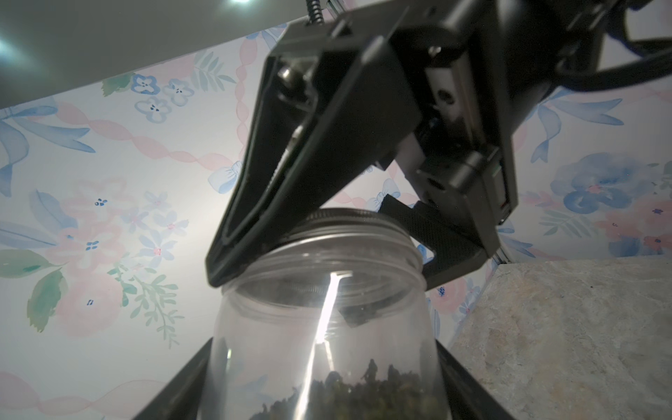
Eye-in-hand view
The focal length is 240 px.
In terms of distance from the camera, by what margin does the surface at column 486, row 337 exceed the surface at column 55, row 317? Taking the surface at column 55, row 317 as the reference, the surface at column 486, row 337 is farther away by 18.0 centimetres.
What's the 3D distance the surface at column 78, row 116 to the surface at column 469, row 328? The actual distance between the surface at column 78, row 116 and the surface at column 469, row 328 is close to 96.9 centimetres.
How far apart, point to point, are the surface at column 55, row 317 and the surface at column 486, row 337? Straight-line distance, the surface at column 55, row 317 to the surface at column 486, row 337: 83.3 centimetres.
